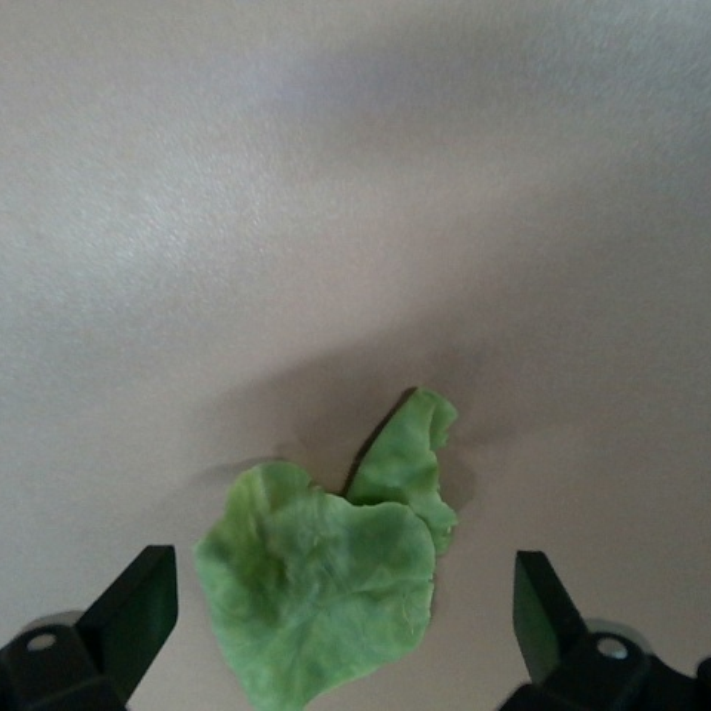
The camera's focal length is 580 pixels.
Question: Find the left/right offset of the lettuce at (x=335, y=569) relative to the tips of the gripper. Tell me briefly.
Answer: Roughly 0.5 cm left.

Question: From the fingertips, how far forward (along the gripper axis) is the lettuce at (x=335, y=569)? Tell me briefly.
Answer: 2.7 cm or so.

